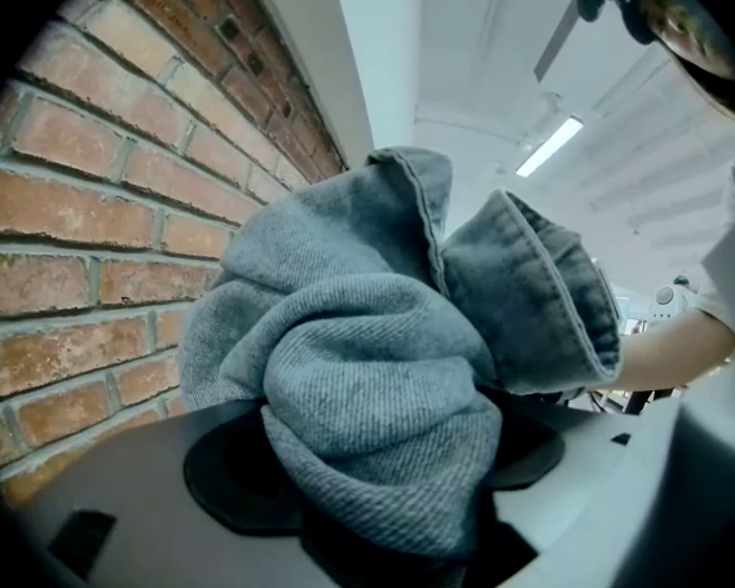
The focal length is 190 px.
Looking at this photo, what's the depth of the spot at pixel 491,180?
The spot at pixel 491,180 has a depth from the camera of 244.7 centimetres.
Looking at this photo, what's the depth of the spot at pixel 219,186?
The spot at pixel 219,186 has a depth from the camera of 21.8 centimetres.
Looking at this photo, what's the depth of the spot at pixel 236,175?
The spot at pixel 236,175 has a depth from the camera of 23.9 centimetres.
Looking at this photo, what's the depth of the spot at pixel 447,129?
The spot at pixel 447,129 has a depth from the camera of 157.8 centimetres.
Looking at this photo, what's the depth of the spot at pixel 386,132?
The spot at pixel 386,132 has a depth from the camera of 52.1 centimetres.
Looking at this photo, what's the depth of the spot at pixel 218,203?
The spot at pixel 218,203 has a depth from the camera of 22.5 centimetres.
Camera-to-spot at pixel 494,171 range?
The picture puts the spot at pixel 494,171 at a depth of 219.7 centimetres.
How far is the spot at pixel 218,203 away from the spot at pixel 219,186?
The spot at pixel 219,186 lies at a distance from the spot at pixel 218,203 of about 2.4 centimetres.
